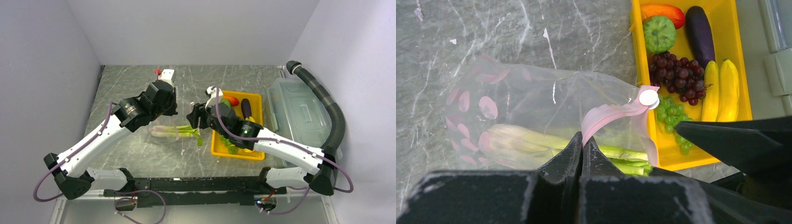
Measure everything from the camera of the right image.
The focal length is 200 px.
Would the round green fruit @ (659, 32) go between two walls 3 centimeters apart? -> No.
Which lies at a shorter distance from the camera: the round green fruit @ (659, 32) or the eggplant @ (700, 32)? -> round green fruit
